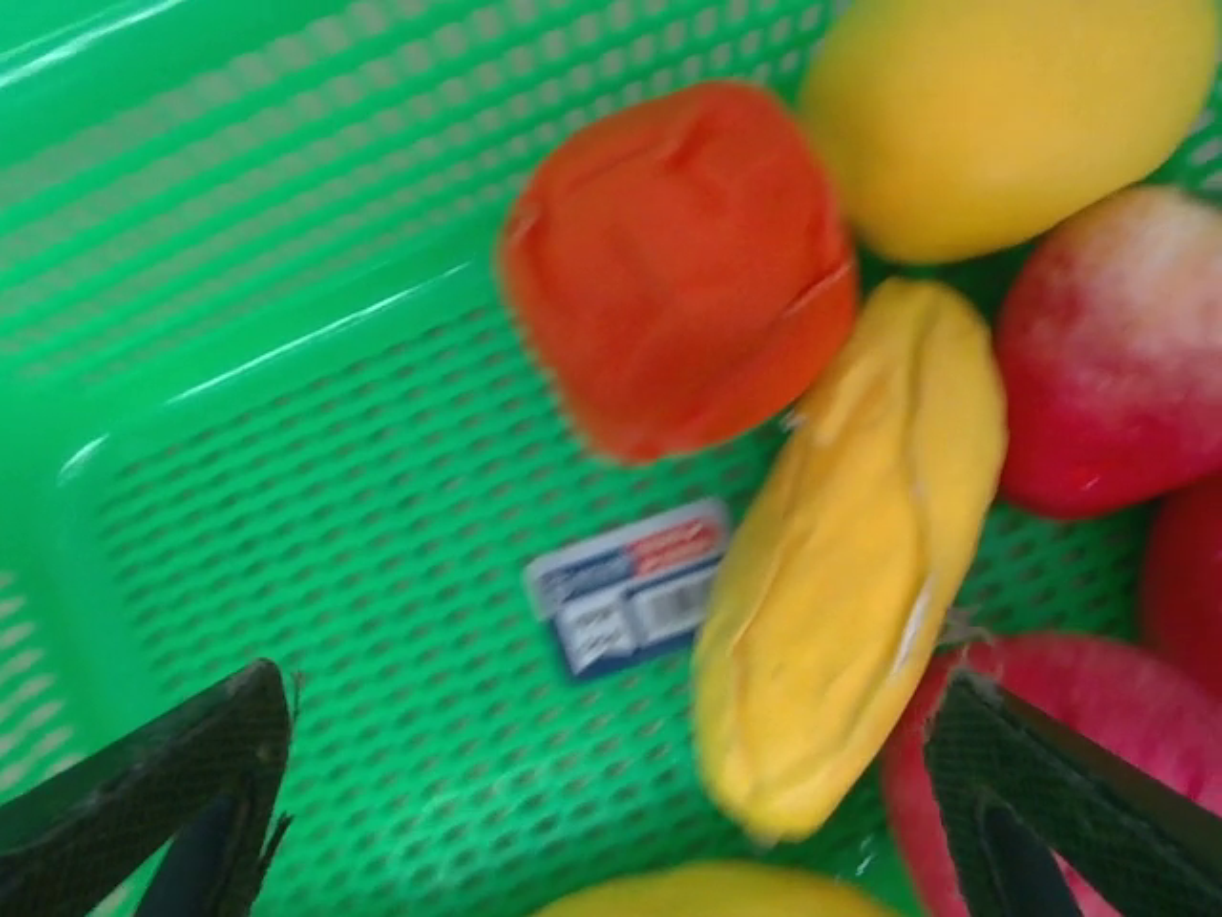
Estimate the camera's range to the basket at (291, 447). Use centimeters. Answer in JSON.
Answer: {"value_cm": 20.7}
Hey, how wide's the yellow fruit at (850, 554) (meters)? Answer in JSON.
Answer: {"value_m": 0.045}
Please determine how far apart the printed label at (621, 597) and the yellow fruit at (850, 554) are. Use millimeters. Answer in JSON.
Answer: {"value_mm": 66}
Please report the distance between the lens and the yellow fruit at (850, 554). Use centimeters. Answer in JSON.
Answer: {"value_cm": 15.2}
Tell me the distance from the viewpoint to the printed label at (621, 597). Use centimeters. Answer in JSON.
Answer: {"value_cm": 19.6}
